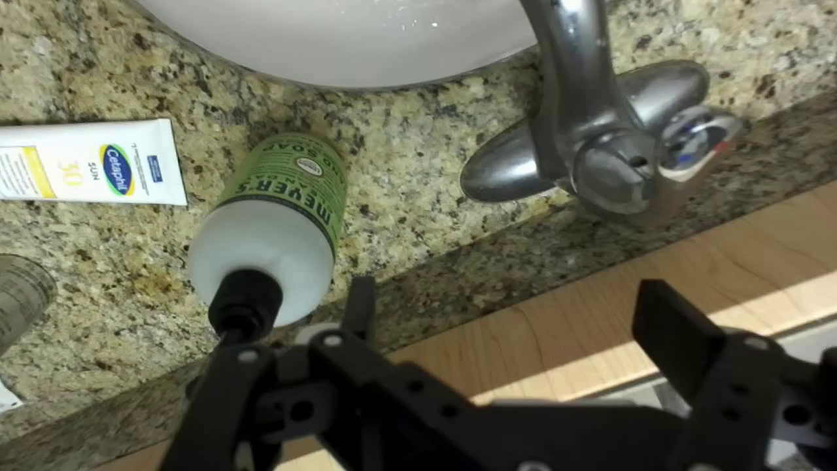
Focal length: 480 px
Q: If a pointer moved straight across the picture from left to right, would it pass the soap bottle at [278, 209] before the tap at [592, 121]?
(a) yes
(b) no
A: (a) yes
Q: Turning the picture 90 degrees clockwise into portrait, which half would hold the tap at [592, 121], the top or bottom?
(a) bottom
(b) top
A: (a) bottom
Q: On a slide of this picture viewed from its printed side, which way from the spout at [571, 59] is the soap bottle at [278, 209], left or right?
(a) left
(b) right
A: (a) left
